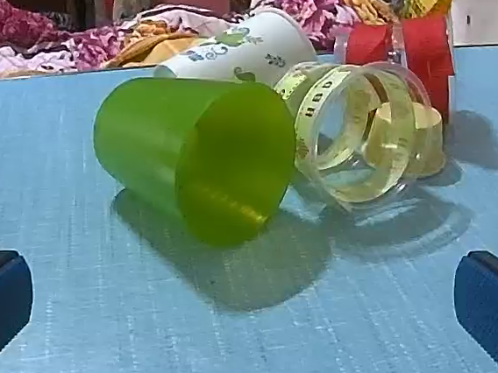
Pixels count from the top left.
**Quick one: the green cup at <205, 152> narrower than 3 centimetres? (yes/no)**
No.

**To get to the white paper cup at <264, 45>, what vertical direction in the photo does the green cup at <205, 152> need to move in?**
up

